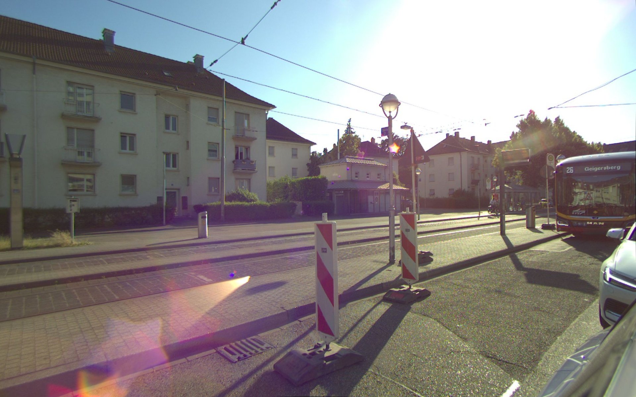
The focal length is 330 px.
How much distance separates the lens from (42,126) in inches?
807

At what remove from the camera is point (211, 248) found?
438 inches

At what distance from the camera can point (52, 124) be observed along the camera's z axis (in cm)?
2082

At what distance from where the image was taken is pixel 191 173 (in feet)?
87.4

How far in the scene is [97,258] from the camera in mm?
9426

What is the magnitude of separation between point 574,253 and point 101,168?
2577 cm

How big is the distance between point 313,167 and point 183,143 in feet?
79.9

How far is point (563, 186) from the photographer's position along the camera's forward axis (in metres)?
13.0

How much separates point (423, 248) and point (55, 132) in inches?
920

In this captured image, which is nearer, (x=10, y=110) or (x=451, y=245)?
(x=451, y=245)

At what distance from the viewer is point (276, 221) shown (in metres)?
24.6

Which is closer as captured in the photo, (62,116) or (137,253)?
(137,253)

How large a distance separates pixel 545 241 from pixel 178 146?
24.8 m

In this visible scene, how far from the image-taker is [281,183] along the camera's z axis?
35284mm

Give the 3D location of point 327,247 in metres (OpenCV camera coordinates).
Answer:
(0.44, 1.65, 10.59)

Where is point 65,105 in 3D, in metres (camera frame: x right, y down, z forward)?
(-15.99, -5.53, 21.20)

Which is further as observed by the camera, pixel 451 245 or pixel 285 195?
pixel 285 195

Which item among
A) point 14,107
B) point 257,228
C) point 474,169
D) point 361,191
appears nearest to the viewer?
point 257,228

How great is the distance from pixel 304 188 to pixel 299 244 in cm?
2168

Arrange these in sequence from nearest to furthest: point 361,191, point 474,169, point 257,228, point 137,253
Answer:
point 137,253
point 257,228
point 361,191
point 474,169

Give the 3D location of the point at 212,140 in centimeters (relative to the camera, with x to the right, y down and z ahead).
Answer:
(-860, -446, 2782)

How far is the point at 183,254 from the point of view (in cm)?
910

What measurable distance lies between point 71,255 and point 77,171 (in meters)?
14.9
